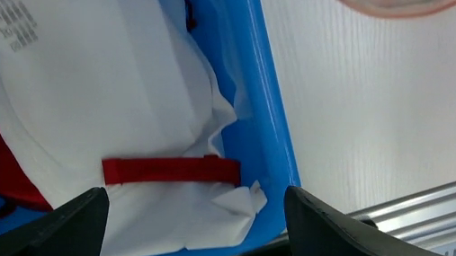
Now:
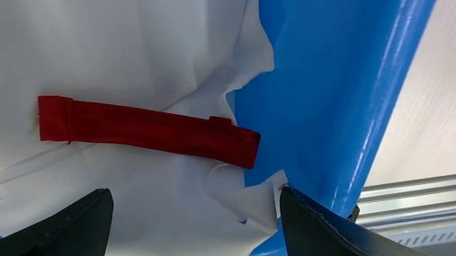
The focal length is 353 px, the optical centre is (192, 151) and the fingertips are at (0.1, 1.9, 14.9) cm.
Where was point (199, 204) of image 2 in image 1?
[205, 209]
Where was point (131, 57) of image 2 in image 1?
[151, 129]
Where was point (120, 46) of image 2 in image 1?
[144, 124]
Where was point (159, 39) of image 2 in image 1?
[165, 116]
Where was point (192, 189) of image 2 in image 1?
[200, 201]
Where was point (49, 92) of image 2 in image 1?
[107, 157]
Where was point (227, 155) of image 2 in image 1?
[219, 177]
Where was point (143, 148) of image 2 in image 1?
[166, 181]
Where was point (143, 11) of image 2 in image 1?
[151, 102]
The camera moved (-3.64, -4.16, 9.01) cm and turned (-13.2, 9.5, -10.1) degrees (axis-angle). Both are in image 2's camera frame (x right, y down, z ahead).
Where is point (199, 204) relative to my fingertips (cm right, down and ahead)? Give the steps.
Same point in image 1: (205, 209)
Lens distortion: small
Corrected for the turn = (205, 209) rotated by (13.2, -9.5, 10.1) degrees = (143, 124)
Disparity in y = 124 - 204 = -80 px
Pixels from centre = 124 - 151 = -27 px
Depth = (focal length · move down - pixels from centre · move ahead) / disparity = (353 · (-4.16) - (-27) · 9.01) / (-80) = (-1468.48 - (-243.27)) / (-80) = -1225.21 / (-80) = 15.3 cm
Right of the camera = (x - centre x) · depth / focal length = (199 - 192) · 15.3 / 353 = 0.3 cm
Down from the camera = (y - centre y) · depth / focal length = (204 - 151) · 15.3 / 353 = 2.3 cm
From the fingertips = (right, down, depth) - fingertips = (0.3, 2.3, 15.3) - (0.1, 1.9, 14.9) = (0.2, 0.4, 0.4) cm
Would the fingertips close on that exact spot? yes
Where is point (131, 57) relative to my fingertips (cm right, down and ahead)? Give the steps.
Same point in image 1: (151, 129)
Lens distortion: small
Corrected for the turn = (151, 129) rotated by (13.2, -9.5, 10.1) degrees = (99, 30)
Disparity in x = 99 - 131 = -32 px
Pixels from centre = 99 - 192 = -93 px
Depth = (focal length · move right - pixels from centre · move ahead) / disparity = (353 · (-3.64) - (-93) · 9.01) / (-32) = (-1284.92 - (-837.93)) / (-32) = -446.99 / (-32) = 14.0 cm
Right of the camera = (x - centre x) · depth / focal length = (131 - 192) · 14.0 / 353 = -2.4 cm
Down from the camera = (y - centre y) · depth / focal length = (57 - 151) · 14.0 / 353 = -3.7 cm
From the fingertips = (right, down, depth) - fingertips = (-2.4, -3.7, 14.0) - (0.1, 1.9, 14.9) = (-2.5, -5.6, -0.9) cm
Would the fingertips close on that exact spot? no
